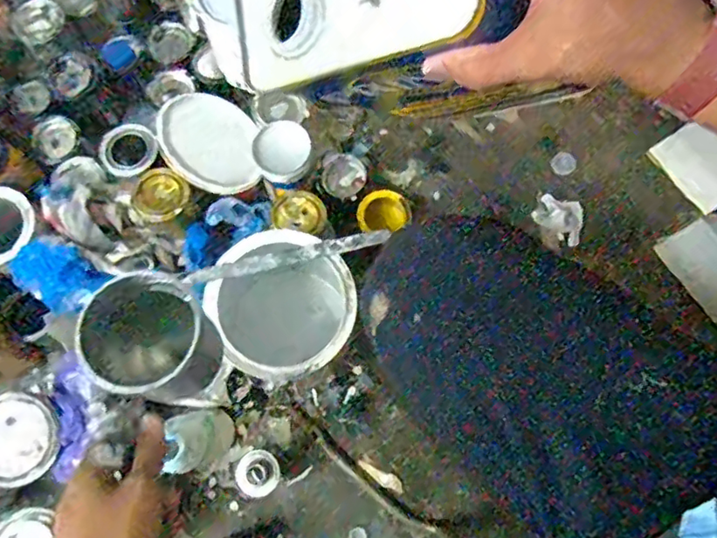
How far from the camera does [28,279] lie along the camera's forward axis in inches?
27.81

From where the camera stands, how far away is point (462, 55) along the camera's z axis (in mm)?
316

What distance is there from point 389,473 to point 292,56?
58.9 centimetres

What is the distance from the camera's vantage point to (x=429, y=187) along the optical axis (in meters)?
0.90

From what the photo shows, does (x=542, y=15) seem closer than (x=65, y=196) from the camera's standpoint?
Yes

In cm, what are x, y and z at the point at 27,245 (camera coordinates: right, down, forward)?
(-40.5, -2.8, 71.3)

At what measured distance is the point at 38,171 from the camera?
2.640 feet

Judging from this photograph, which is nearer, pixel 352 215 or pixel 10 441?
pixel 10 441

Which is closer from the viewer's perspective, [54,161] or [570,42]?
[570,42]

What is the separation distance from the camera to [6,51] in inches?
32.19

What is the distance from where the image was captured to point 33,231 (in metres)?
0.74

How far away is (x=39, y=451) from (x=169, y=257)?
277mm

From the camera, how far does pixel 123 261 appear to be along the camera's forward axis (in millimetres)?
751

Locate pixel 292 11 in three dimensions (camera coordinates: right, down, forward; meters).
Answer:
(-0.041, -0.157, 0.356)

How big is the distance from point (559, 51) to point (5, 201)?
0.71 m

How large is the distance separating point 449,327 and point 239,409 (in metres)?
0.35

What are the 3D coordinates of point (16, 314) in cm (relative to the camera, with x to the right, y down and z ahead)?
(-40.9, 5.5, 69.5)

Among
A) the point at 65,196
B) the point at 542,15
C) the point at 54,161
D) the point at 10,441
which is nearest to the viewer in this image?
the point at 542,15

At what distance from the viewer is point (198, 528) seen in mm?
753

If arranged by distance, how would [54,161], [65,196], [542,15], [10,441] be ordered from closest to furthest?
[542,15] → [10,441] → [65,196] → [54,161]

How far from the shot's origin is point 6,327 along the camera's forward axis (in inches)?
27.11

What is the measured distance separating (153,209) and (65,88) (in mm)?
258

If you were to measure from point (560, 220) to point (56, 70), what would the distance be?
75.2 cm
